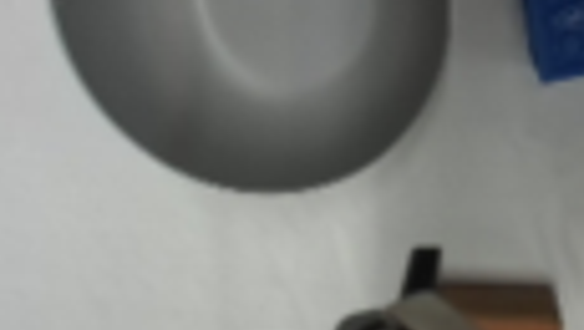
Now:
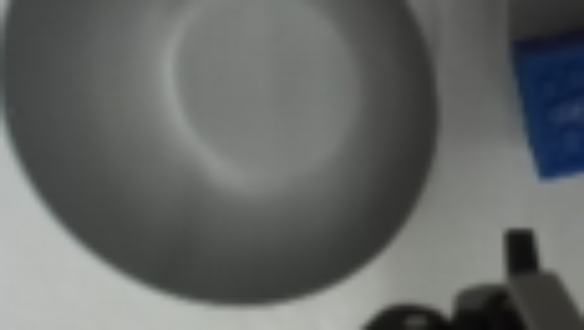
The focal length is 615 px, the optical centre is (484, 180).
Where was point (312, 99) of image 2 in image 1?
[331, 11]
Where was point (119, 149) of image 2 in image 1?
[153, 51]
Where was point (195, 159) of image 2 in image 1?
[221, 67]
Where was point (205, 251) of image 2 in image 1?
[231, 147]
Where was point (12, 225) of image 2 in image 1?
[49, 128]
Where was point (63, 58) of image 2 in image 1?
out of view
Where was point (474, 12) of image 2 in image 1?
out of view
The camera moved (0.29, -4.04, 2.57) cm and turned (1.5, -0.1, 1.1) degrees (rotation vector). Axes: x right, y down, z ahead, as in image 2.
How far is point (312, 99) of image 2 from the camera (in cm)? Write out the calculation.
Match in image 1: (331, 11)
Lens distortion: small
With the camera's turn undone = (331, 11) rotated by (-1.5, 0.1, -1.1) degrees = (330, 31)
Parallax in y = 31 − 99 = -68 px
Pixels from centre = 31 − 180 = -149 px
Depth = (focal length × move down − pixels from centre × move ahead) ÷ parallax = (615 × (-4.04) − (-149) × 2.57) ÷ (-68) = (-2484.6 − (-382.93)) ÷ (-68) = -2101.67 ÷ (-68) = 30.9 cm
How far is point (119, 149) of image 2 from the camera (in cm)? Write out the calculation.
Match in image 1: (153, 51)
Lens distortion: small
With the camera's turn undone = (153, 51) rotated by (-1.5, 0.1, -1.1) degrees = (154, 74)
Parallax in y = 74 − 149 = -75 px
Pixels from centre = 74 − 180 = -106 px
Depth = (focal length × move down − pixels from centre × move ahead) ÷ parallax = (615 × (-4.04) − (-106) × 2.57) ÷ (-75) = (-2484.6 − (-272.42)) ÷ (-75) = -2212.18 ÷ (-75) = 29.5 cm
